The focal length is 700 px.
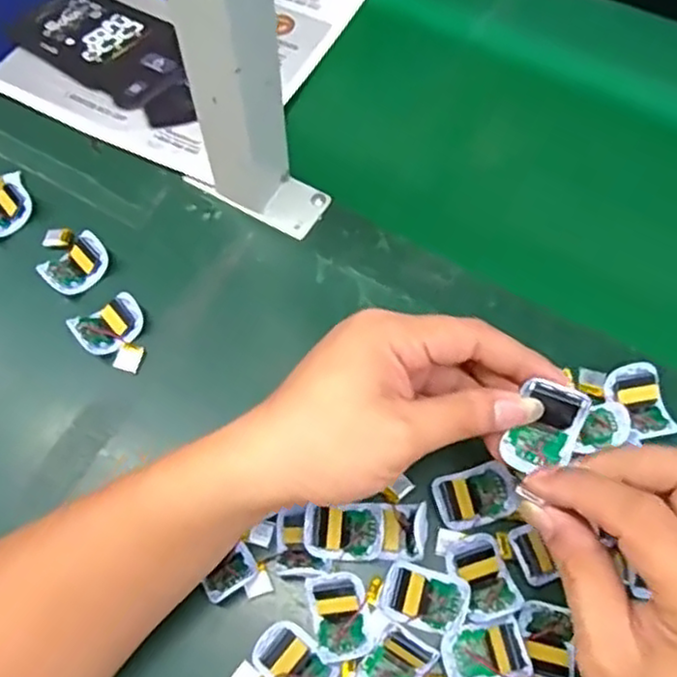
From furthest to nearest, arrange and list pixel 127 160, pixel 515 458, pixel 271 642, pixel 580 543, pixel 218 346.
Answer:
pixel 127 160, pixel 218 346, pixel 271 642, pixel 515 458, pixel 580 543

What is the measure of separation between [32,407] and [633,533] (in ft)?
1.116

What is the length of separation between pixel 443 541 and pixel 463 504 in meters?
0.023

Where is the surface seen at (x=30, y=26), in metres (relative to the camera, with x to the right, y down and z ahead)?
(-0.245, -0.247, 0.552)

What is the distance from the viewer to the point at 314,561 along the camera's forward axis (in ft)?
1.218

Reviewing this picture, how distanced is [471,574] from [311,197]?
0.258m

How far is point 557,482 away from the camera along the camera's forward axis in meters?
0.284

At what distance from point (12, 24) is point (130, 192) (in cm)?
19.5

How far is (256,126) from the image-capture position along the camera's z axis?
1.319ft

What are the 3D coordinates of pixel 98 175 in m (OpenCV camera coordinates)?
(-0.171, -0.116, 0.495)

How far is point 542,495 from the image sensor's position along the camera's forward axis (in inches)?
11.28

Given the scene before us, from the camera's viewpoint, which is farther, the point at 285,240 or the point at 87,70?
the point at 87,70

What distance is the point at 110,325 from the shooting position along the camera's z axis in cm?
43.7

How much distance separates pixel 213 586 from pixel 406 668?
10.8 cm

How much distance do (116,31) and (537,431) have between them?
0.452 meters

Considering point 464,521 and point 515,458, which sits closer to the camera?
point 515,458

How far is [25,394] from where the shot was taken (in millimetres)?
428

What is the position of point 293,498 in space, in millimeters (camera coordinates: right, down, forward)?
(-20, 70, 304)

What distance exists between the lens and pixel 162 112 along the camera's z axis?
51.1cm

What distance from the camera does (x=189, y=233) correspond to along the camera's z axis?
47.0cm

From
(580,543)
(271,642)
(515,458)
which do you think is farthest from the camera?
(271,642)

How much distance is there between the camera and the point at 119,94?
1.700 feet

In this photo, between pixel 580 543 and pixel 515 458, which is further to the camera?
pixel 515 458
